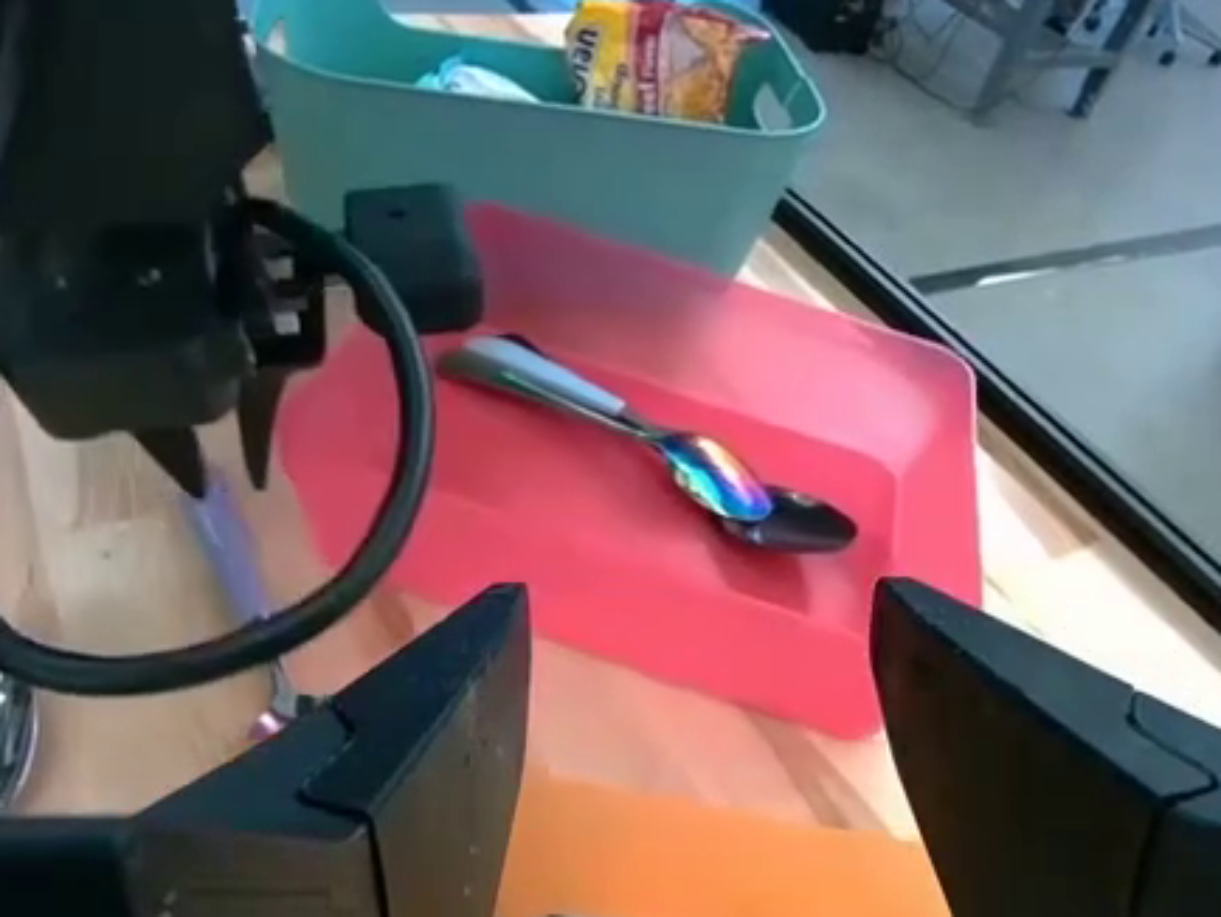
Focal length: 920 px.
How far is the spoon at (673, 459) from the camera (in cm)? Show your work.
Real size ≈ 19.4 cm
Edge pixels: (464, 343), (835, 550)
Size in the image = √((835 - 464)² + (550 - 343)²) = 425 px
Depth = focal length · real size / size in the image = 920 · 19.4 / 425 = 42.0 cm
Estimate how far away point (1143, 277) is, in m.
2.62
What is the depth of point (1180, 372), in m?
2.29
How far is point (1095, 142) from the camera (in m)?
3.30
